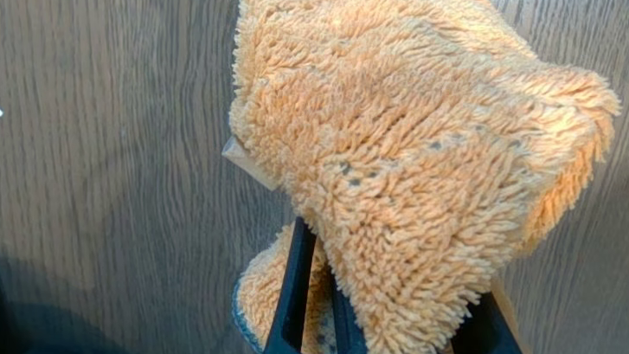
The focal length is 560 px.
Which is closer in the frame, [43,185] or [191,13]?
[191,13]

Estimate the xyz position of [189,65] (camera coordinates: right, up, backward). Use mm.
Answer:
(-91, 82, -411)

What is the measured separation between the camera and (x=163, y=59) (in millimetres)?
410

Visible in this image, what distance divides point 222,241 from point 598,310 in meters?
0.33

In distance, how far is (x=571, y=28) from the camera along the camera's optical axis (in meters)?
0.39

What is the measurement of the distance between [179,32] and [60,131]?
4.96 inches

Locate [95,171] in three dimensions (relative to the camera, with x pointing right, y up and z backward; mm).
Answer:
(-175, 5, -447)

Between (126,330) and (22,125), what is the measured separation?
200mm

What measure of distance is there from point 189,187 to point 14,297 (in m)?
0.20

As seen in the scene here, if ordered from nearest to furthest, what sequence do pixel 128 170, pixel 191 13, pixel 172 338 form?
pixel 191 13 < pixel 128 170 < pixel 172 338

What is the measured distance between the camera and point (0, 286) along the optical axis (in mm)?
495

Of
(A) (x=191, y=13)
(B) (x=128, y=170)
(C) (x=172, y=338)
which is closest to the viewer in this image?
(A) (x=191, y=13)

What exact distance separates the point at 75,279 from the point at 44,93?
0.17 metres

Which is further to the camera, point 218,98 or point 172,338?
point 172,338

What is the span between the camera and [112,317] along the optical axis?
1.644ft

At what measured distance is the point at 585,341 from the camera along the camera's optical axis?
0.48 m

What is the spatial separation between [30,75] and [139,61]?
85 millimetres

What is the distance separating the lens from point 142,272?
0.48m

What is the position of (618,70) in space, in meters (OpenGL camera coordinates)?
(0.218, 0.077, -0.396)

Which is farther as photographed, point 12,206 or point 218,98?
point 12,206

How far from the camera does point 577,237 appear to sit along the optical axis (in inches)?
17.62

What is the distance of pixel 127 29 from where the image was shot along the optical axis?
403 millimetres

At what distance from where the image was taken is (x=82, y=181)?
1.478 ft
